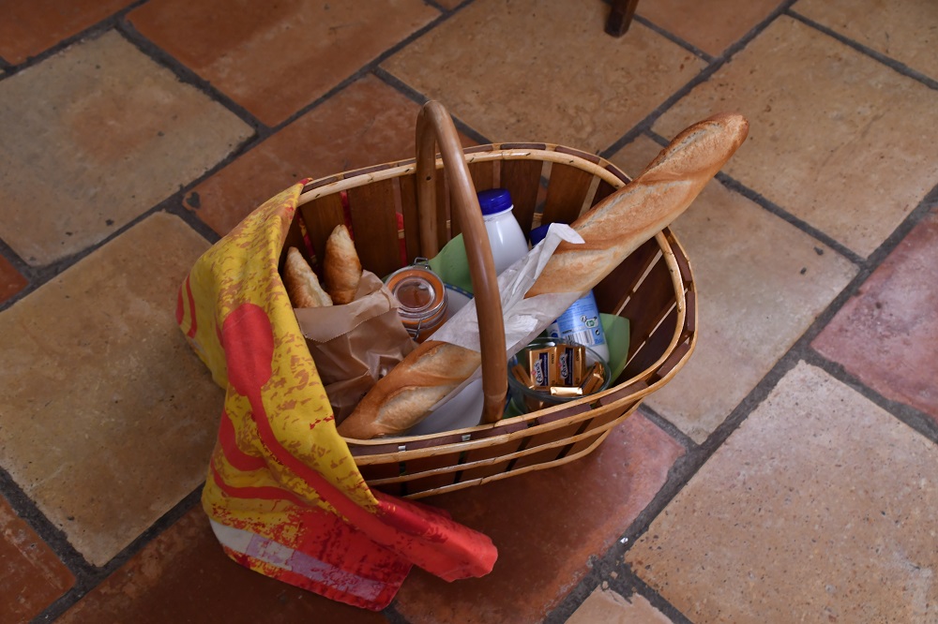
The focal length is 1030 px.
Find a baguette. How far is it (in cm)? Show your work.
Location: (561, 268)
Endpoints: (347, 437), (747, 122)
Apparent size = √((747 − 347)² + (437 − 122)²) = 509 px
Real size ≈ 51.2 cm
Distance = focal length × real size / apparent size = 1030 × 51.2 / 509 = 103.6 cm
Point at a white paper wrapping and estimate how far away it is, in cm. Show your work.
Location: (513, 307)
Endpoints: (427, 418), (575, 230)
Apparent size = √((575 − 427)² + (418 − 230)²) = 239 px
Real size ≈ 23.9 cm
Distance = focal length × real size / apparent size = 1030 × 23.9 / 239 = 103.0 cm
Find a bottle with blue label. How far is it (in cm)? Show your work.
Location: (577, 316)
Endpoints: (534, 229), (606, 361)
Apparent size = √((606 − 534)² + (361 − 229)²) = 150 px
Real size ≈ 16.3 cm
Distance = focal length × real size / apparent size = 1030 × 16.3 / 150 = 111.9 cm
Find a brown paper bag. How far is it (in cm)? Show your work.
Location: (355, 342)
Endpoints: (337, 423), (378, 278)
Apparent size = √((378 − 337)² + (423 − 278)²) = 151 px
Real size ≈ 15.2 cm
Distance = focal length × real size / apparent size = 1030 × 15.2 / 151 = 103.7 cm
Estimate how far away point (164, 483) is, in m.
1.18
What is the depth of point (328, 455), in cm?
91.4
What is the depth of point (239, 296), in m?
0.99
